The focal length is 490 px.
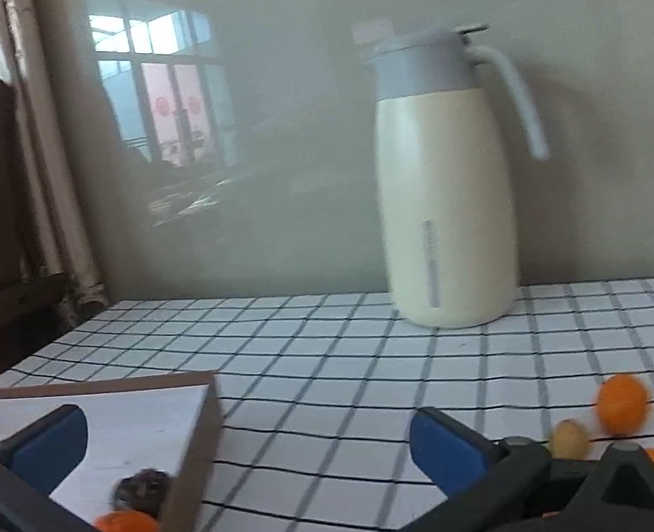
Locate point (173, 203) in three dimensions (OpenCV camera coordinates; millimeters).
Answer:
(-216, -91, 685)

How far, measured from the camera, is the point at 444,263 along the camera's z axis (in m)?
0.45

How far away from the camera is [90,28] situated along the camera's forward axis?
25.27 inches

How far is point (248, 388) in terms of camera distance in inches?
16.35

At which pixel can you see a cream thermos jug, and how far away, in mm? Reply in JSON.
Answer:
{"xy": [447, 213], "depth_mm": 435}

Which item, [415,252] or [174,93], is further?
[174,93]

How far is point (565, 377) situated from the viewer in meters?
0.35

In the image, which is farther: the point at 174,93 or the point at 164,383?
the point at 174,93

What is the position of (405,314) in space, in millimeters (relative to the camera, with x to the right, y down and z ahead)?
(78, 47, 492)

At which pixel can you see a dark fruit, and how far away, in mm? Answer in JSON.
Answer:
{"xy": [143, 492], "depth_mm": 247}

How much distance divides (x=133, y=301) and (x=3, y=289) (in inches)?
7.95

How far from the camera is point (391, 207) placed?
1.538 feet

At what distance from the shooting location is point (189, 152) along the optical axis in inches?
25.74

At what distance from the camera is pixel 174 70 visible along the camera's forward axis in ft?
2.05

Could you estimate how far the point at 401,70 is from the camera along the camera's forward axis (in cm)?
42.4

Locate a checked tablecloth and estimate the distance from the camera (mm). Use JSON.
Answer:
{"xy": [330, 374], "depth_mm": 419}

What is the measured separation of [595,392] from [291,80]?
47.3cm

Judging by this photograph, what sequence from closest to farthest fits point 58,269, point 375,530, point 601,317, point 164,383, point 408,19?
point 375,530 → point 164,383 → point 601,317 → point 408,19 → point 58,269

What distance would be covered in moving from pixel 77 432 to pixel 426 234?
375 millimetres

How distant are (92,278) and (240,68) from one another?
1.334ft
